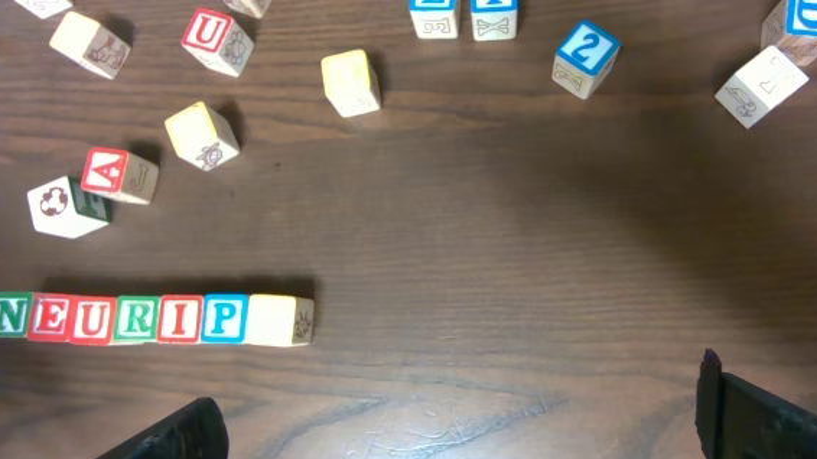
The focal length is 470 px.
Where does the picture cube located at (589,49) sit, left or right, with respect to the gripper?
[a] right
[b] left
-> a
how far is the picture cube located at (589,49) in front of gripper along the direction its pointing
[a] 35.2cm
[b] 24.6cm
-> b
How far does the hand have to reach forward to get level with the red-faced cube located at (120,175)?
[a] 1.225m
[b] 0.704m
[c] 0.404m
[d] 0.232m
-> d
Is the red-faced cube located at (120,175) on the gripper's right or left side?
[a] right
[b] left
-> b
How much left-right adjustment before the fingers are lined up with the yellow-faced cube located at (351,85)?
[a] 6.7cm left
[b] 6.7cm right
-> a
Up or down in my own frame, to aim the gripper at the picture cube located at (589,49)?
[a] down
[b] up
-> b
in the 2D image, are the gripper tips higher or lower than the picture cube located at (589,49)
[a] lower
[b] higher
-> a
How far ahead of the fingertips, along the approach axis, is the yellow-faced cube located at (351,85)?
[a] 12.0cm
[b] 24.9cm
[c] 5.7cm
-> b
